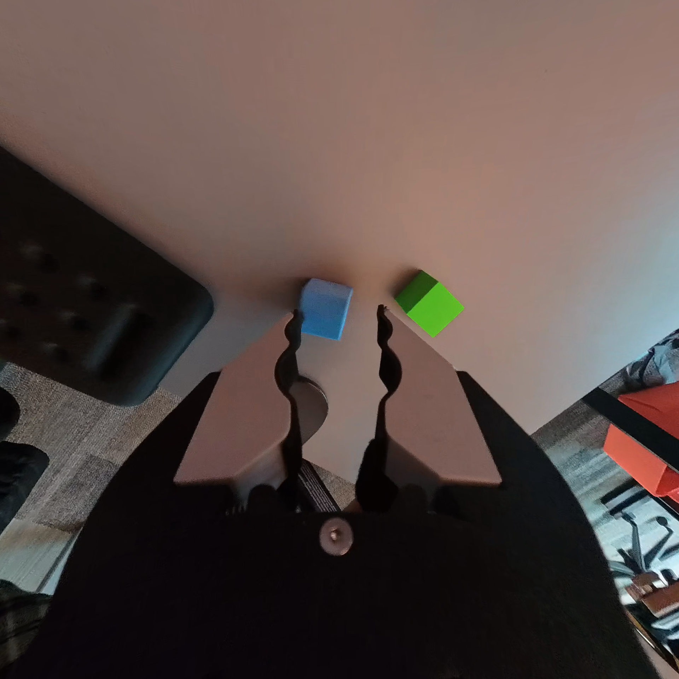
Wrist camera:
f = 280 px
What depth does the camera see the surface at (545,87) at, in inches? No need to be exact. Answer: 6 in
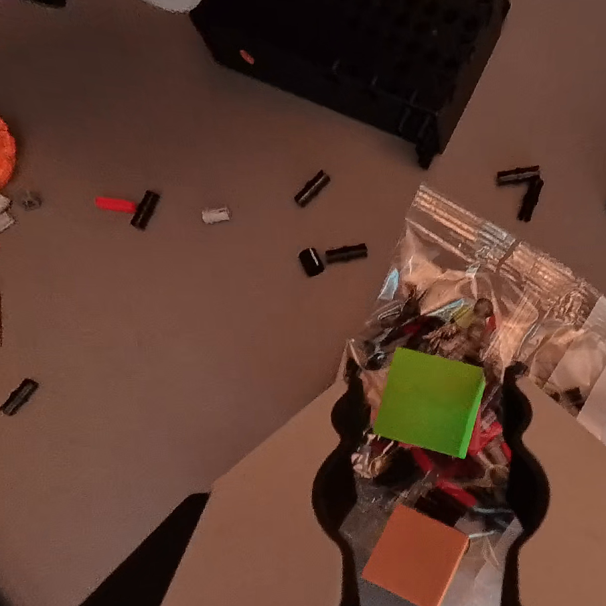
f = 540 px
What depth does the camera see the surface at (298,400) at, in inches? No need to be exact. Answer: 8 in
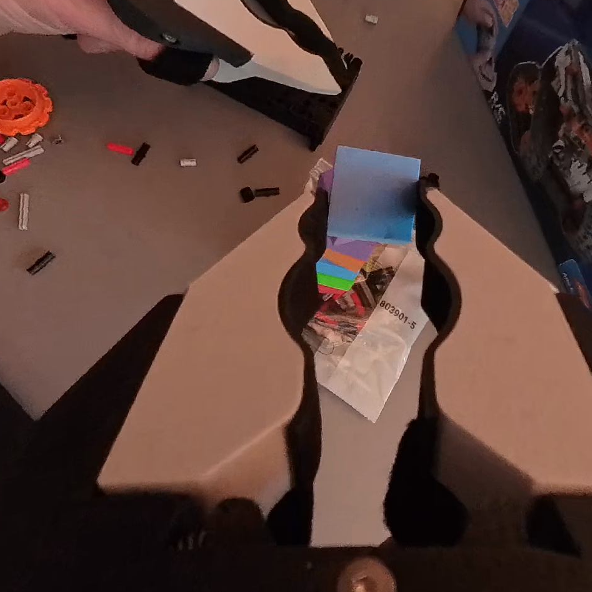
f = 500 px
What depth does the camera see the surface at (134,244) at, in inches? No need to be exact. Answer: 13 in
